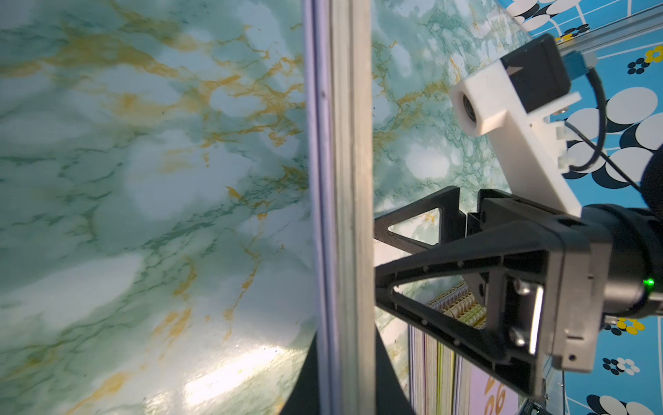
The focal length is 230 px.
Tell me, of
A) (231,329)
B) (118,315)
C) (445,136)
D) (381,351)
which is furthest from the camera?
(445,136)

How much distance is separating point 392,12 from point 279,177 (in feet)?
0.64

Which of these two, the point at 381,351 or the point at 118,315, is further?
the point at 118,315

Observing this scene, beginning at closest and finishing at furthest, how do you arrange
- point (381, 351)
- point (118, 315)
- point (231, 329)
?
point (381, 351)
point (118, 315)
point (231, 329)

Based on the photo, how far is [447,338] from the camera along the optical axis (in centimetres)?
11.4

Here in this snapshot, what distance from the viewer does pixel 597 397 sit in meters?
0.64

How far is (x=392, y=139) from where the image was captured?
23.1cm

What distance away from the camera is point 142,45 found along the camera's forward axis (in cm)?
11.7

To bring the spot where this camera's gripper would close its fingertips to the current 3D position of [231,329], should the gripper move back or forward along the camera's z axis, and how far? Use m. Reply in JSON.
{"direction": "forward", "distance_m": 0.048}

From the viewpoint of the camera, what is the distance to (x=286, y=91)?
0.16 metres

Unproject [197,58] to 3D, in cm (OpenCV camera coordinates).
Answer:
(-8.3, -7.2, 13.1)

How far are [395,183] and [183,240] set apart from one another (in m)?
0.18

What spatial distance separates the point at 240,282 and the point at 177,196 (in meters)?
0.06

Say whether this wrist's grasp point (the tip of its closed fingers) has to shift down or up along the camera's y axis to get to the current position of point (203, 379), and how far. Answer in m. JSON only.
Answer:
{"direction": "down", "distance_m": 0.050}

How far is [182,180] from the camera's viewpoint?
0.13 metres

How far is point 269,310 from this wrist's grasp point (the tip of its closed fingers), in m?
0.08

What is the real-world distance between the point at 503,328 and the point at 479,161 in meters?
0.30

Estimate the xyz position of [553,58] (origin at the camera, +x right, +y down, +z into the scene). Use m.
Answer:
(0.104, -0.063, 0.114)

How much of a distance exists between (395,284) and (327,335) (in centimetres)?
6.8

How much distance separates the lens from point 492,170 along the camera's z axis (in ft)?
1.25

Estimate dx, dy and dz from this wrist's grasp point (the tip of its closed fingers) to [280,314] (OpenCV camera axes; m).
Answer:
(-0.043, 0.028, 0.068)

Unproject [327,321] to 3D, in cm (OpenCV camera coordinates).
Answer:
(-0.4, 2.9, 5.8)

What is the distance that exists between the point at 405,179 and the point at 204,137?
0.601ft

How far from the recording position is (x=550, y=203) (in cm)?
12.2

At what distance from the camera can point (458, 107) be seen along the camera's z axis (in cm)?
13.6

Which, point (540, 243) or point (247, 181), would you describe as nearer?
point (540, 243)
